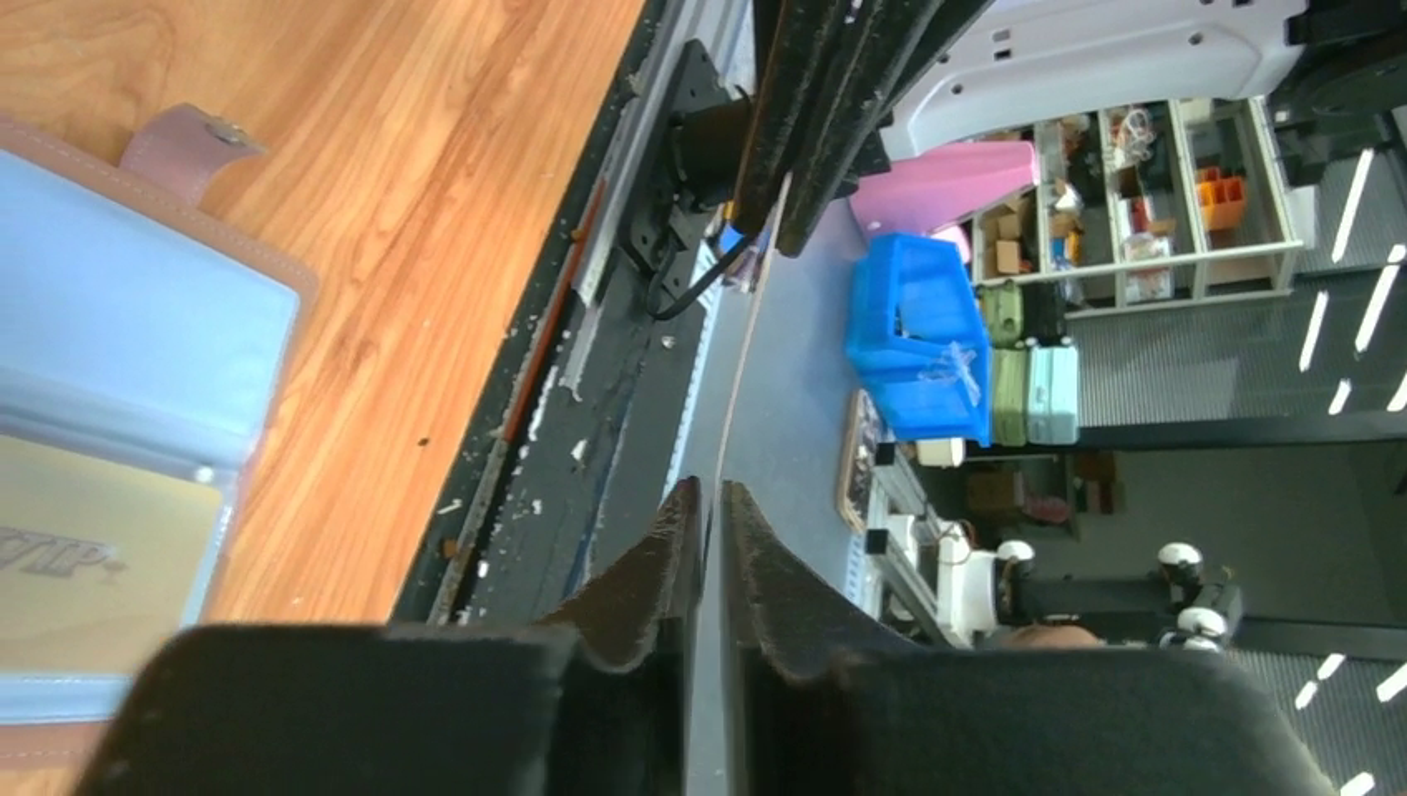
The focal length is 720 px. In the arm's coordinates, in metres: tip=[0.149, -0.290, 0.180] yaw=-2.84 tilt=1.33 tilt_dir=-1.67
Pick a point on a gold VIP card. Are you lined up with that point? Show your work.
Gold VIP card: pixel (105, 523)
Where the gripper would land if lowered straight down: (266, 512)
Offset right in the picture ≈ -0.047 m
Offset up in the picture ≈ -0.006 m
Picture right, in the arm's axes = (cos(yaw), sin(yaw)) = (cos(-2.84), sin(-2.84)) = (-0.955, -0.297)
Picture up, in the arm's axes = (-sin(yaw), cos(yaw)) = (0.297, -0.955)
Move = offset right × picture right + offset up × picture up = -0.047 × (-0.955, -0.297) + (-0.006) × (0.297, -0.955) = (0.043, 0.020) m
Goal = tip + move = (0.149, -0.290) + (0.043, 0.020) = (0.192, -0.270) m
Length of the move = √(0.043² + 0.020²) = 0.047 m
Lined up (within 0.02 m)? 0.047 ≥ 0.02, so no
